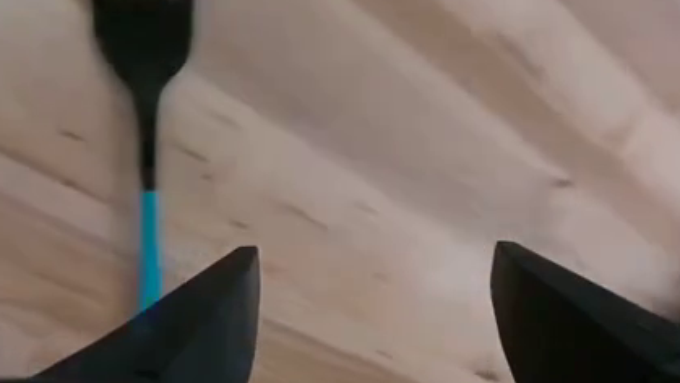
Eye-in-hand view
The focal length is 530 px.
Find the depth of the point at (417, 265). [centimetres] 20.0
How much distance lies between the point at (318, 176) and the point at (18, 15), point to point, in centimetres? 9.6
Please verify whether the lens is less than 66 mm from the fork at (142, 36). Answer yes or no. No.
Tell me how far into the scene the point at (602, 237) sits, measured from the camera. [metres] 0.227
